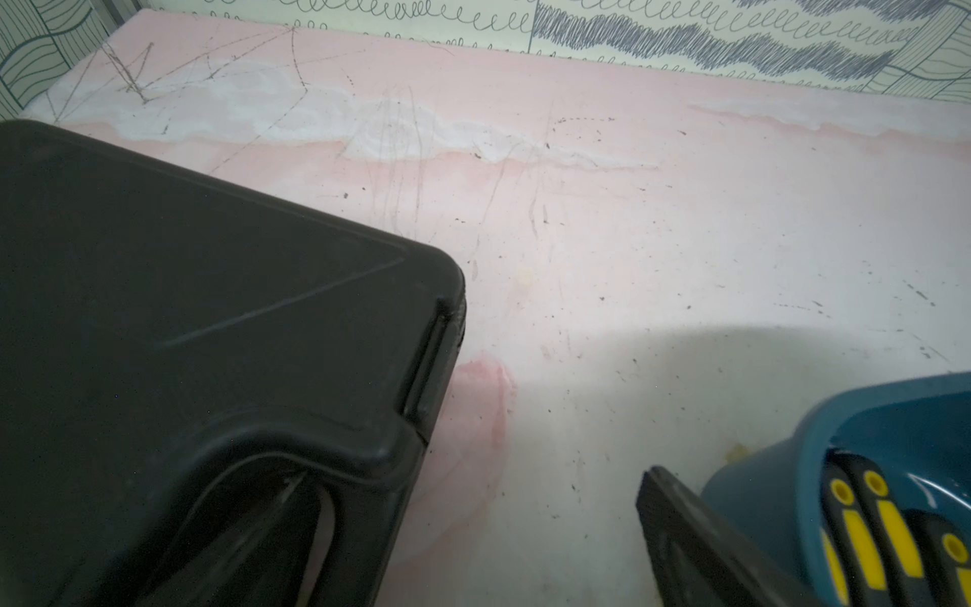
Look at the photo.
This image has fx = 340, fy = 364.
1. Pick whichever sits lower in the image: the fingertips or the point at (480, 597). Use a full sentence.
The point at (480, 597) is lower in the image.
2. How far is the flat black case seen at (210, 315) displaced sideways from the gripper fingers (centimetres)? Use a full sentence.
The arm's lateral step to align the jaws with the flat black case seen at (210, 315) is 7 centimeters to the left.
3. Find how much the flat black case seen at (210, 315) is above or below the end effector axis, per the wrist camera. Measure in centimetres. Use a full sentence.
On the wrist cam picture, the flat black case seen at (210, 315) is away from where the fingers aim, vertically, by 4 centimeters up.
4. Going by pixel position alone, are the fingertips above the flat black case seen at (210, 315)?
No.
